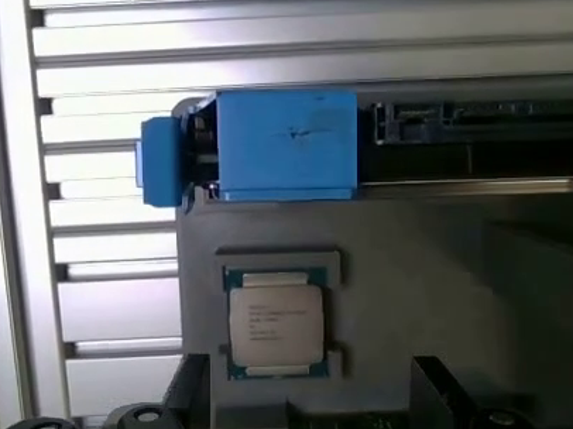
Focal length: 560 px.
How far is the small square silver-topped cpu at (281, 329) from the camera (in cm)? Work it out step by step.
Physical size ≈ 4.2 cm
Edge pixels: (231, 332), (324, 328)
Apparent size = √((324 − 231)² + (332 − 328)²) = 93 px
Depth = focal length × physical size ÷ apparent size = 560 × 4.2 ÷ 93 = 25.3 cm
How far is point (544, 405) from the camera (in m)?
0.271
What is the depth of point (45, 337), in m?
0.273
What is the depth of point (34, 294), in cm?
27.1
